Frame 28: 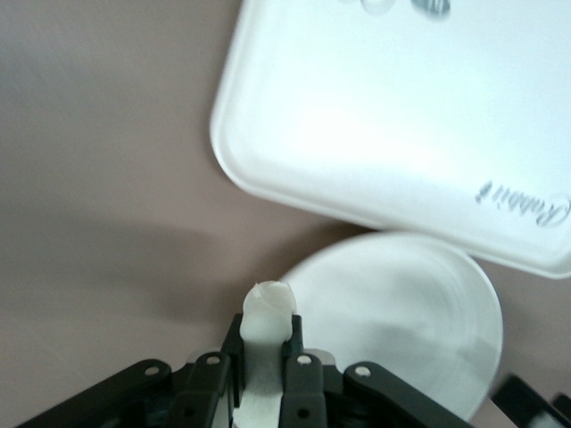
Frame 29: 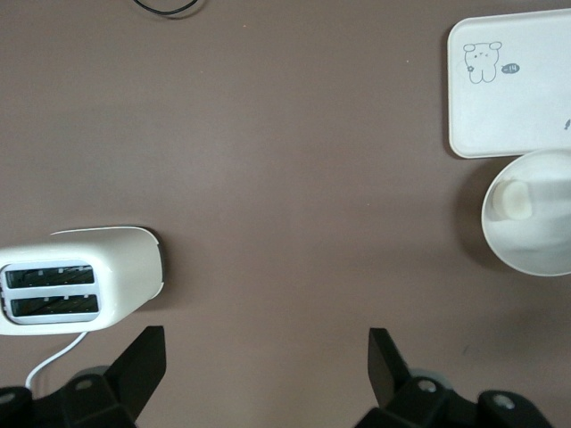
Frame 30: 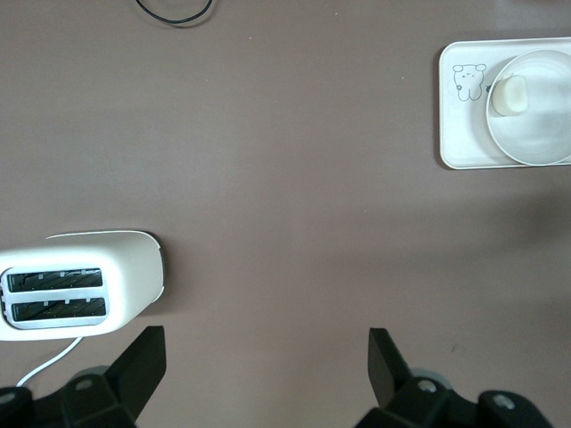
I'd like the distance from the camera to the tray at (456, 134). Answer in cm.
61.8
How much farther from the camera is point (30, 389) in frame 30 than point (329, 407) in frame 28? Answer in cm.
54.6
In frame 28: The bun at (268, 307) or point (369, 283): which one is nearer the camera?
bun at (268, 307)
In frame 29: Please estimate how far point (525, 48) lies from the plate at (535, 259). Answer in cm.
34.6
